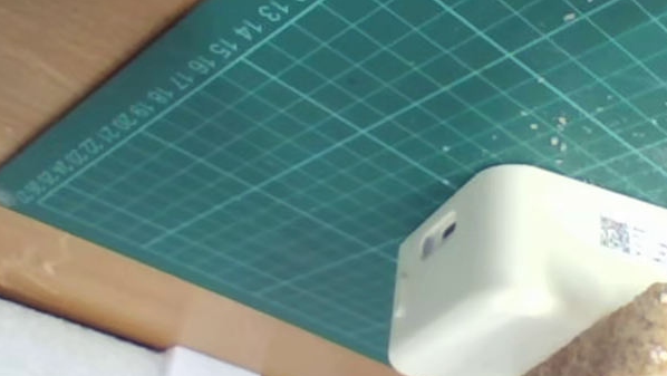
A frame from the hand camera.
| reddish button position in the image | Not in this picture. |
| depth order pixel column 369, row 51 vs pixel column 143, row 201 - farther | pixel column 143, row 201 |
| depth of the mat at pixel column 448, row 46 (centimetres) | 27.5 |
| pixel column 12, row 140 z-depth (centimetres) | 37.4 |
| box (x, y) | column 547, row 269 |
